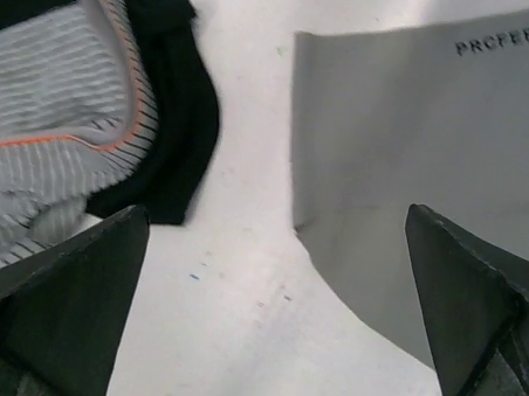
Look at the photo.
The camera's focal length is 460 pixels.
How big is the sideways gap from the hand to the pinstriped garment at pixel column 40, row 111, and which way?
Options: left 6.2 inches | right 6.2 inches
Answer: left 6.2 inches
Determine the axial distance between the fingertips and the grey cloth at pixel column 521, row 123.
Options: 4.1 inches | 7.3 inches
Answer: 4.1 inches
How far in front of the tool tip does the pinstriped garment at pixel column 40, row 111 sit along the tool axis, ignoring sideways offset?
Options: 1.9 inches | 4.9 inches | 3.1 inches
Answer: 4.9 inches
For alignment with the grey cloth at pixel column 521, row 123, would you move the gripper left or right?
Options: right | left
Answer: right
